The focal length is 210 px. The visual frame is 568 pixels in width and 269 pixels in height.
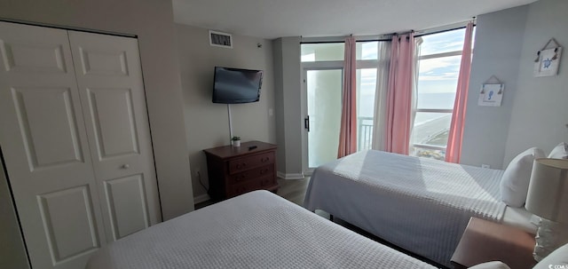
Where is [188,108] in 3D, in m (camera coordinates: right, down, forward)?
(-1.28, -0.34, 2.85)

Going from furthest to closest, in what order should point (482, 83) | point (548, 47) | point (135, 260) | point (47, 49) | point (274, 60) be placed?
point (274, 60) > point (482, 83) > point (548, 47) > point (47, 49) > point (135, 260)

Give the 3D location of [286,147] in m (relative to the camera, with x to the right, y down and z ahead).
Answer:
(0.04, 0.23, 3.73)

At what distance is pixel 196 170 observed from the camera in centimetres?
296

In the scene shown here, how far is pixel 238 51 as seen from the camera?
10.6 ft

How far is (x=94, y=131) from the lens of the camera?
170 cm

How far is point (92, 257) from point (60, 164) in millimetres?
908

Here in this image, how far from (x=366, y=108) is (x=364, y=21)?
154 centimetres

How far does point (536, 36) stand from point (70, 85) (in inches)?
170

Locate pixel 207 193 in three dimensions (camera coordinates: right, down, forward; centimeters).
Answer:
(-111, 85, 307)

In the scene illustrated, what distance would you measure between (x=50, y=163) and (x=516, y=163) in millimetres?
3360

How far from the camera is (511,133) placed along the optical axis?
8.16ft

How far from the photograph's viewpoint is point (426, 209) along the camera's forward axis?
163 cm

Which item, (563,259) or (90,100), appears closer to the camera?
(563,259)

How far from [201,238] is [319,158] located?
3.16 m

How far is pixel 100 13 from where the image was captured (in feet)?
5.34

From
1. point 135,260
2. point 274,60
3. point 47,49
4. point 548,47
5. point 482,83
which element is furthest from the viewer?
point 274,60

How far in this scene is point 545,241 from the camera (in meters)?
1.04

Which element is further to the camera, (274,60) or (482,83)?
(274,60)

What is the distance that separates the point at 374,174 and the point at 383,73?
2133 millimetres

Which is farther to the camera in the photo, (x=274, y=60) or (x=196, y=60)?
(x=274, y=60)

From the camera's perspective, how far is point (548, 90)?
2.13 m

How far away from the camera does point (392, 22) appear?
2861 millimetres
